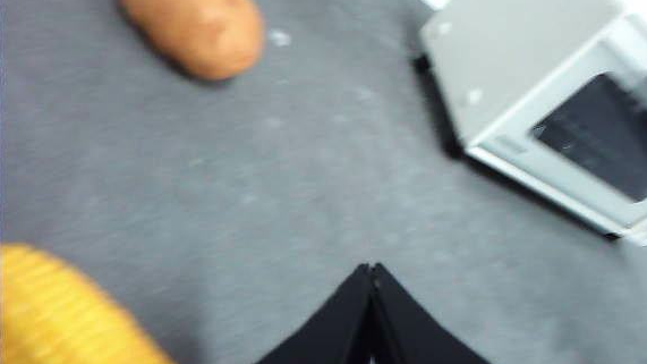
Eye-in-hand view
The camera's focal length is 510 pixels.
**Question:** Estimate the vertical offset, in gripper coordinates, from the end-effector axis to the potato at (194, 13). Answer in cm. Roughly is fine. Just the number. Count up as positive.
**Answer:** 5

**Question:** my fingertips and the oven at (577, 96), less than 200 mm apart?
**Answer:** no

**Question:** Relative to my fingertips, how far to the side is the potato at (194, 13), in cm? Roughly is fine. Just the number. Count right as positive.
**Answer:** -10

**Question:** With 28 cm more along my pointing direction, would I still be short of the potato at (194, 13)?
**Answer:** no

